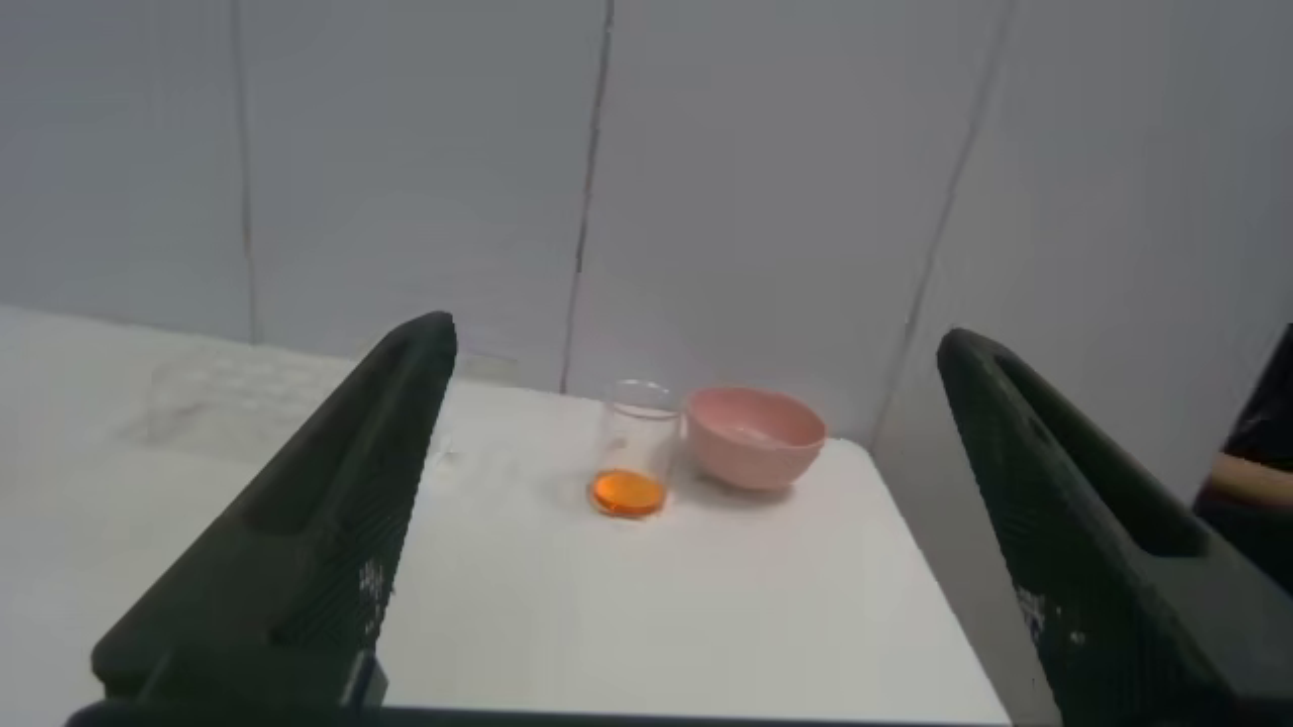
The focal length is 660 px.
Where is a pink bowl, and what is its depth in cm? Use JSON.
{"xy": [764, 461], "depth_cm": 62.1}
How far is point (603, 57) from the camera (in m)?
0.694
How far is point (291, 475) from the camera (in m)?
0.078
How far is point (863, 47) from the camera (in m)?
0.669
